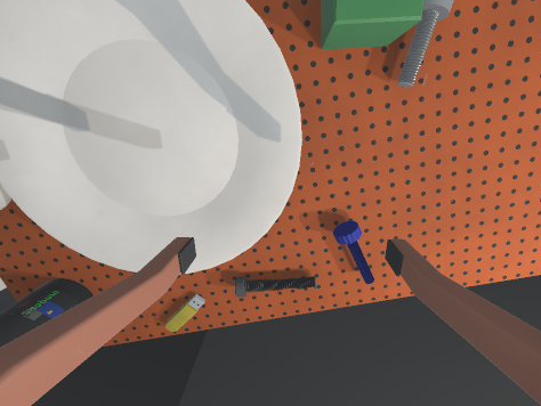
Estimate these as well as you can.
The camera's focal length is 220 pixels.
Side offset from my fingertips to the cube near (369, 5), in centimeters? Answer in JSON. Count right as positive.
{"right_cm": 4.2}
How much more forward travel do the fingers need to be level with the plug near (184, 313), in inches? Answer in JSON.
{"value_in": 3.0}
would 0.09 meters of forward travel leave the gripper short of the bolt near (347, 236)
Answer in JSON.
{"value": false}
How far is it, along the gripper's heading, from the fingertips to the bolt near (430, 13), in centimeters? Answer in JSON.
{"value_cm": 7.3}
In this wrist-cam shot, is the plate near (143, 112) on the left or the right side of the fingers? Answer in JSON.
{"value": "left"}
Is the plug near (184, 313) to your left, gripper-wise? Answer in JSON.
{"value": true}
